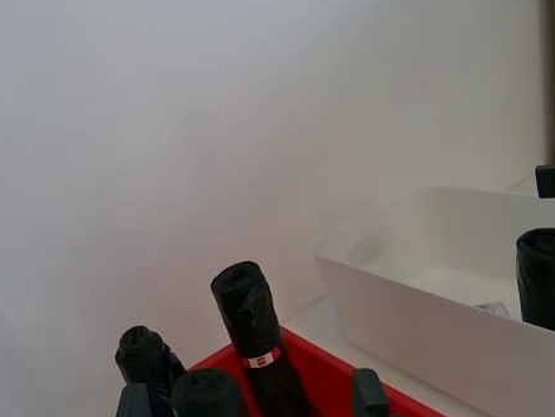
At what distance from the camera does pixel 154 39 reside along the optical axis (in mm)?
491

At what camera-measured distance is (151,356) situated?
34.4 centimetres

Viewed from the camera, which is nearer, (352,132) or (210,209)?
(210,209)

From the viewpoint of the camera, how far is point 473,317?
1.200ft

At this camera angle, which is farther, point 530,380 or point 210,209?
point 210,209

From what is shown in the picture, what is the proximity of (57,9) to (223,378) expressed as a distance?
14.16 inches

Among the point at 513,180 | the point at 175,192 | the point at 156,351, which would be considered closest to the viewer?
the point at 156,351

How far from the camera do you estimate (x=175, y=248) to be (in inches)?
21.03

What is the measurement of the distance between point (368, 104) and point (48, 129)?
396 mm

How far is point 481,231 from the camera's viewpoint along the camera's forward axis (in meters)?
0.576

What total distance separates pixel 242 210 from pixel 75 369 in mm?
249

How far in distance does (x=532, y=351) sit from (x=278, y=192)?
13.08 inches

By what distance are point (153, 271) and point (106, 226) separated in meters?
0.072

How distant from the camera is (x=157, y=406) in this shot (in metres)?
0.351

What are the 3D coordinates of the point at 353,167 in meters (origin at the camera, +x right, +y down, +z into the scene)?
(0.097, -0.053, 0.662)

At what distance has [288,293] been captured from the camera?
2.080 feet

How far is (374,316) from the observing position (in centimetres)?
47.9

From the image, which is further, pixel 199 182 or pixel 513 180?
pixel 513 180

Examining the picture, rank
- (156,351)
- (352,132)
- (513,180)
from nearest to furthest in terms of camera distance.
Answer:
(156,351), (352,132), (513,180)

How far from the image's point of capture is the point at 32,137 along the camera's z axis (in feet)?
1.437

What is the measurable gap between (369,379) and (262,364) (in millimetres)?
249

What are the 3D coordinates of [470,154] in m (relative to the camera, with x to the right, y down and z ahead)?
(0.294, -0.081, 0.794)

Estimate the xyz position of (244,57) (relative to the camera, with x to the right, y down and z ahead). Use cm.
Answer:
(-3.7, -16.5, 55.1)
